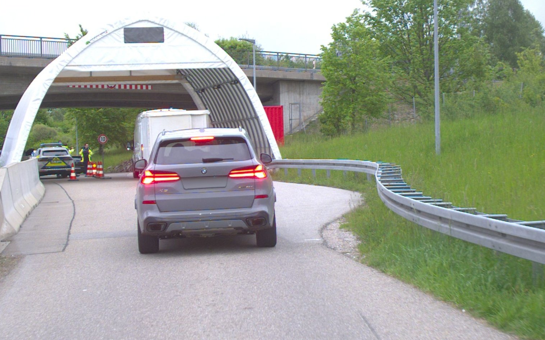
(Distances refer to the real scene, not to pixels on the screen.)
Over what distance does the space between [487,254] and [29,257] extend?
843 cm

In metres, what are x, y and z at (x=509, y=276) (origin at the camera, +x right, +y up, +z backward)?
(2.19, -0.98, -11.36)

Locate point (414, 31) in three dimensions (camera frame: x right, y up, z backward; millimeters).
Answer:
(7644, 7424, -66439)

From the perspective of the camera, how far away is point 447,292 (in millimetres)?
11846

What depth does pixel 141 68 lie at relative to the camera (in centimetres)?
4881

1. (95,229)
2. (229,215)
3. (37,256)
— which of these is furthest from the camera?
(95,229)

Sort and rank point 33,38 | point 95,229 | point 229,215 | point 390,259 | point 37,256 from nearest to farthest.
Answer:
point 390,259
point 229,215
point 37,256
point 95,229
point 33,38

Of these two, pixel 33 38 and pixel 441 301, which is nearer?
pixel 441 301

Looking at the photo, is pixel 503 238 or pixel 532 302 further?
pixel 503 238

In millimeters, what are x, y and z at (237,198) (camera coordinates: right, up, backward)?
(-466, -377, -16362)

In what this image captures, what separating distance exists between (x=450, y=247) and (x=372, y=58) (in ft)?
153

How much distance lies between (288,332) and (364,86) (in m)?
50.7

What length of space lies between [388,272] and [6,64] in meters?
53.2

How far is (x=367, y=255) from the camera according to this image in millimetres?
16960

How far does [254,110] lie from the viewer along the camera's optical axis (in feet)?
174

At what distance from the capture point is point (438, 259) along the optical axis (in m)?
13.3

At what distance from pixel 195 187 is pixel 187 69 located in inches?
1313

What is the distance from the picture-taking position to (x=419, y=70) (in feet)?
220

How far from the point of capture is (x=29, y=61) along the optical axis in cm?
6575

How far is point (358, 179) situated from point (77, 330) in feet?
77.0

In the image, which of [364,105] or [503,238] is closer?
[503,238]

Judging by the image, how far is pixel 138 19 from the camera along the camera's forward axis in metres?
48.8

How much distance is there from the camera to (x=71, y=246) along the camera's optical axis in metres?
20.0
